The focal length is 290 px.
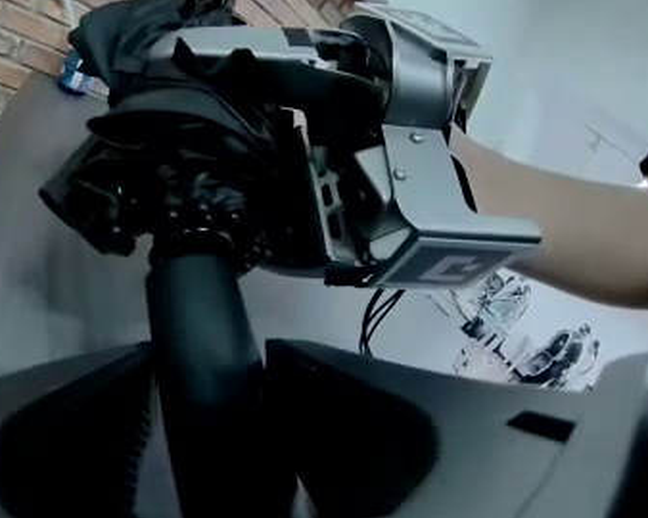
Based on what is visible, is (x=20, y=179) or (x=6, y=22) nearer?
(x=20, y=179)

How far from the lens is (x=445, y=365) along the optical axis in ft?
1.989

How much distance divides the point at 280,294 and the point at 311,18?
86.0 cm

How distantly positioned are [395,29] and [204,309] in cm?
14.8

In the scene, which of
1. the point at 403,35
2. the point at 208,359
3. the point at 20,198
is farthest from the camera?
the point at 20,198

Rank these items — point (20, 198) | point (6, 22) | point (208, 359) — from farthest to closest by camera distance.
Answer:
point (6, 22) > point (20, 198) > point (208, 359)

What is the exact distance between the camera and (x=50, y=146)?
0.229 meters

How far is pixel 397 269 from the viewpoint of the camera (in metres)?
0.128

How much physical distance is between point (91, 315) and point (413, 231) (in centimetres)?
19.6

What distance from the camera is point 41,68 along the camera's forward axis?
33.2 centimetres

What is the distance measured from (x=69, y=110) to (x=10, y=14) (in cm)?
29.8

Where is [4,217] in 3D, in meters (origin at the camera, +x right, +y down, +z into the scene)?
(-0.238, -0.021, 0.131)

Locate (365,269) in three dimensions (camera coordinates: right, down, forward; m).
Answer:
(0.020, 0.005, 0.146)

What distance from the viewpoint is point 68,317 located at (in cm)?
13.8

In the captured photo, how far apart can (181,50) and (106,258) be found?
192 millimetres

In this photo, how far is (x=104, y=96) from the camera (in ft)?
1.585

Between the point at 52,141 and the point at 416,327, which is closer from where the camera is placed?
the point at 52,141

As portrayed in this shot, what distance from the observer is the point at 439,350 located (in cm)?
65.2

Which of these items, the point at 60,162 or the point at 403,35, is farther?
the point at 60,162

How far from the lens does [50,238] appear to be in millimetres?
160

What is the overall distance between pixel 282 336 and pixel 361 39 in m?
0.272

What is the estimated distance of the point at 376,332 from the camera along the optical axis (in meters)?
0.493

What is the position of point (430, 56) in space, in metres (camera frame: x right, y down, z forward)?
(0.052, -0.083, 0.112)
